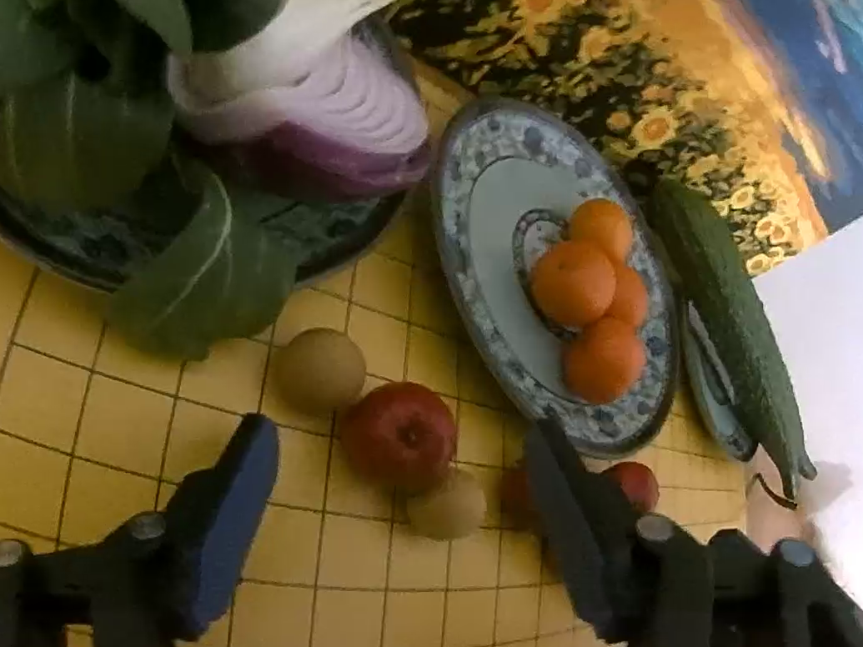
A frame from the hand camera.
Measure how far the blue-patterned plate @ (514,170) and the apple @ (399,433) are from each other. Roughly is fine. 6 inches.
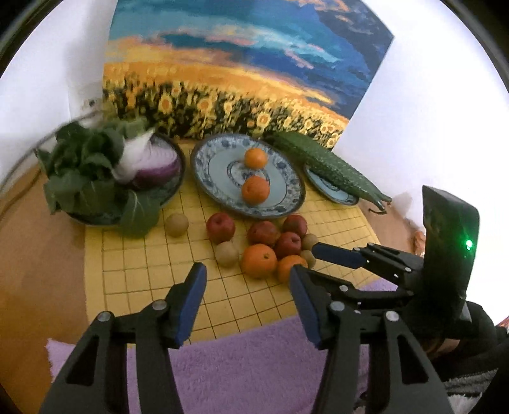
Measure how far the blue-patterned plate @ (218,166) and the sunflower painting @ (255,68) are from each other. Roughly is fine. 7 inches.
